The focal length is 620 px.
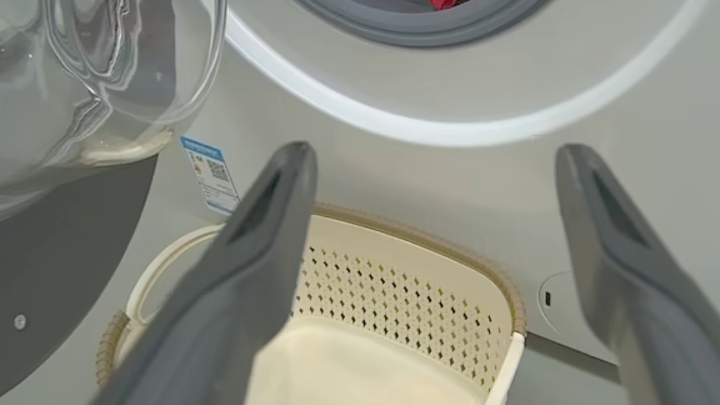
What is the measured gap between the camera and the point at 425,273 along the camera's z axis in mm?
535

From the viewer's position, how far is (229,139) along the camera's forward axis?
0.62m

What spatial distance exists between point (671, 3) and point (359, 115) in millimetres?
258

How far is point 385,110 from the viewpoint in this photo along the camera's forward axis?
50.4 cm

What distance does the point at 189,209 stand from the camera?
0.79 metres

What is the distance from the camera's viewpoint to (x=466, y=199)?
1.624ft

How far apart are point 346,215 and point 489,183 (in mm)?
143

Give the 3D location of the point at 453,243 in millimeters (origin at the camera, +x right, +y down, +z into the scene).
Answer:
(81, 33, 541)

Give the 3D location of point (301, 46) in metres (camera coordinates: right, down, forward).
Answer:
(-0.049, -0.133, 0.514)

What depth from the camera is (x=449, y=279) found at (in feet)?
1.71

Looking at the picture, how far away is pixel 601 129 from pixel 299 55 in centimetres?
26.1

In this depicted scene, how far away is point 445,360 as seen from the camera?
22.52 inches

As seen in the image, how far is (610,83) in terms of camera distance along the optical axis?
0.38 metres

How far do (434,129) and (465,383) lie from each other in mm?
236

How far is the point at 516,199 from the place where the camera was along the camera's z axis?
18.38 inches

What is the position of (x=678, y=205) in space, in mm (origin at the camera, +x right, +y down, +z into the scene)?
(211, 2, 396)
